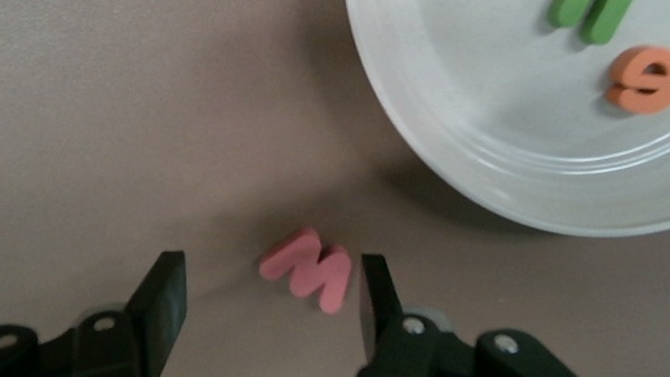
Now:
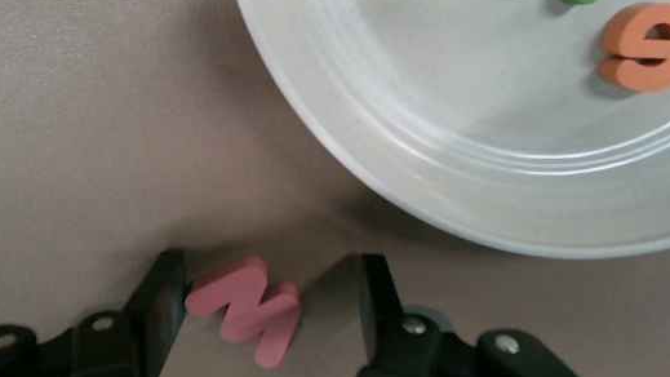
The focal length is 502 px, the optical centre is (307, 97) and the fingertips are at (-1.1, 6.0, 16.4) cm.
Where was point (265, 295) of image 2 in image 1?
[321, 256]
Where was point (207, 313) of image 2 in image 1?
[276, 276]
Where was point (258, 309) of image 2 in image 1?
[317, 267]
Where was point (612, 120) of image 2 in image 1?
[614, 134]
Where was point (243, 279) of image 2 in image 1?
[303, 245]
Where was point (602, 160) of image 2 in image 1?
[604, 165]
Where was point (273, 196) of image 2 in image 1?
[342, 178]
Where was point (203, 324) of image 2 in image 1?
[273, 285]
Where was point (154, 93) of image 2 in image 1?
[252, 95]
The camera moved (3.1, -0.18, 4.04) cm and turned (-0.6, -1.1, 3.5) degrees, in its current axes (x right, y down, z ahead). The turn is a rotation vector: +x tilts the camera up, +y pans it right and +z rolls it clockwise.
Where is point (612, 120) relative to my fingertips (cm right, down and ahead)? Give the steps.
In image 1: (614, 134)
Lens distortion: small
With the camera's turn undone = (614, 134) rotated by (0.6, 1.1, -3.5) degrees = (629, 110)
Parallax in x = 629 - 612 = 17 px
Pixels from centre = 629 - 307 = 322 px
Depth = (focal length · move right - pixels from centre · move ahead) / parallax = (502 · 3.1 - 322 · 4.04) / 17 = (1556.2 - 1300.88) / 17 = 255.32 / 17 = 15.0 cm
Right of the camera = (x - centre x) · depth / focal length = (612 - 307) · 15.0 / 502 = 9.1 cm
Down from the camera = (y - centre y) · depth / focal length = (120 - 97) · 15.0 / 502 = 0.7 cm
From the fingertips = (right, down, depth) - fingertips = (9.1, 0.7, 15.0) - (-1.1, 6.0, 16.4) = (10.2, -5.3, -1.4) cm
Between the fingers? no
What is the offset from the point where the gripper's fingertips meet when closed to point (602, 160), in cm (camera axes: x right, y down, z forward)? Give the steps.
In image 1: (604, 165)
Lens distortion: small, but the point shifts too little to triangulate reliably
Estimated depth ≈ 14.8 cm
Right of the camera = (x - centre x) · depth / focal length = (602 - 307) · 14.8 / 502 = 8.7 cm
Down from the camera = (y - centre y) · depth / focal length = (160 - 97) · 14.8 / 502 = 1.9 cm
From the fingertips = (right, down, depth) - fingertips = (8.7, 1.9, 14.8) - (-1.1, 6.0, 16.4) = (9.8, -4.1, -1.6) cm
Between the fingers? no
